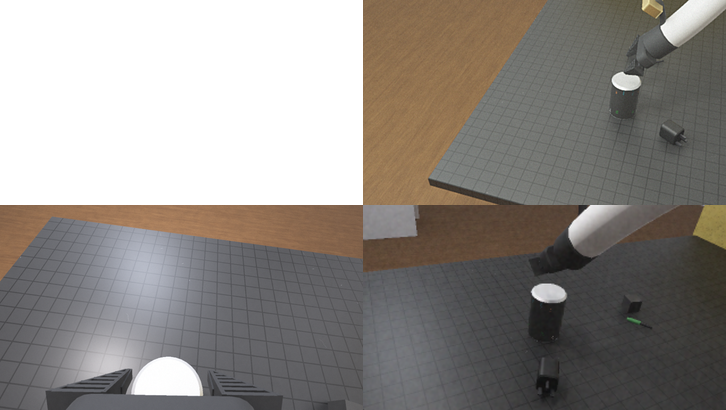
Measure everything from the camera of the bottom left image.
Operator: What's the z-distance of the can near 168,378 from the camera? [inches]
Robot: 7.7in.
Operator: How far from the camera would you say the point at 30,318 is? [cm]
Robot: 33.7cm.
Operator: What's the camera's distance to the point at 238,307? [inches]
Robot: 15.0in.
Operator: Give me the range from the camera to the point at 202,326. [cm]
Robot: 35.4cm.
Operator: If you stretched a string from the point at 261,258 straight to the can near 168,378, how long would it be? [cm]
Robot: 39.3cm.
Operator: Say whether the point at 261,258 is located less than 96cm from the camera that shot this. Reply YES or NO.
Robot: YES.
